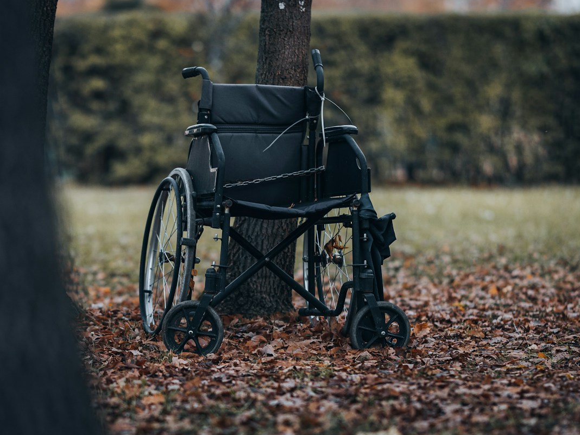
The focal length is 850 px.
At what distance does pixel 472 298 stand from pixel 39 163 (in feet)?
13.9

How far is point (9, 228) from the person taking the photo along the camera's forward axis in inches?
80.2

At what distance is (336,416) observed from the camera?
10.2ft

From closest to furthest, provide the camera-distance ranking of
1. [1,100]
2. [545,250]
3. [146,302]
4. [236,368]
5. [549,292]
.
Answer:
[1,100], [236,368], [146,302], [549,292], [545,250]

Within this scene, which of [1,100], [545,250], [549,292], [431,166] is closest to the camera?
[1,100]

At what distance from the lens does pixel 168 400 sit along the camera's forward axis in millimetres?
3352

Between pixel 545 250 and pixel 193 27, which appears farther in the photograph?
pixel 193 27

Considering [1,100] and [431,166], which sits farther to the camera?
[431,166]

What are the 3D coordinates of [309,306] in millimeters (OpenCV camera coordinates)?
(106, 488, 4726)

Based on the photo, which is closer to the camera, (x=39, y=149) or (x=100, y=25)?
(x=39, y=149)

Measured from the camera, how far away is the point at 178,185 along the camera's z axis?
4.29 metres

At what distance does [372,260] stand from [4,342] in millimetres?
2445

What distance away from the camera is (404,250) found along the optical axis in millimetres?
8131

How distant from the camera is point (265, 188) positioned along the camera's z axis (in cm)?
451

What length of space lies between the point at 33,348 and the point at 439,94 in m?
13.2

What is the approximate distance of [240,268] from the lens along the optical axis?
16.2ft

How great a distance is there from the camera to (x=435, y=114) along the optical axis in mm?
14698

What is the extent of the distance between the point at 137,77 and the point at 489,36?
613 centimetres

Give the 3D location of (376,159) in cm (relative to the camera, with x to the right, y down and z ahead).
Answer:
(151, -101, 1498)

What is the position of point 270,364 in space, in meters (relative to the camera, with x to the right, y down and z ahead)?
(-0.09, 0.68, 3.95)

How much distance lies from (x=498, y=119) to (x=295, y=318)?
1050cm

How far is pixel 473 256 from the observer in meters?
7.72

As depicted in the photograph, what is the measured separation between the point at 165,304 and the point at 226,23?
37.3ft
